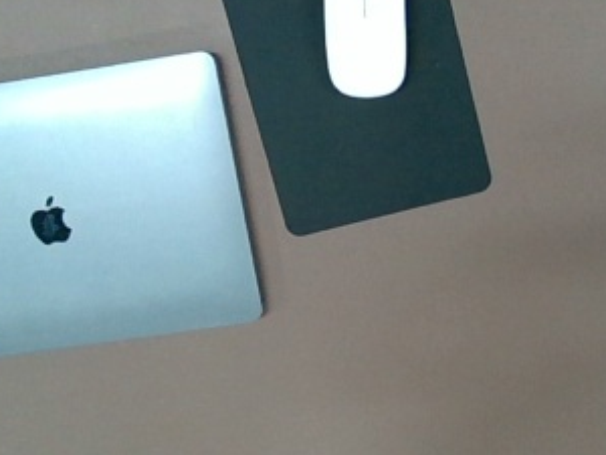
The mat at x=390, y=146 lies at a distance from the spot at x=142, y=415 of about 30 centimeters.
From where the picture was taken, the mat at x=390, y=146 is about 60 centimeters away.
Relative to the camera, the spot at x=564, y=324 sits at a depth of 61 centimeters.
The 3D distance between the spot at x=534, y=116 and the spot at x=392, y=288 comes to 17 centimeters.
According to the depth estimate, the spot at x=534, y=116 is 58 centimeters from the camera.
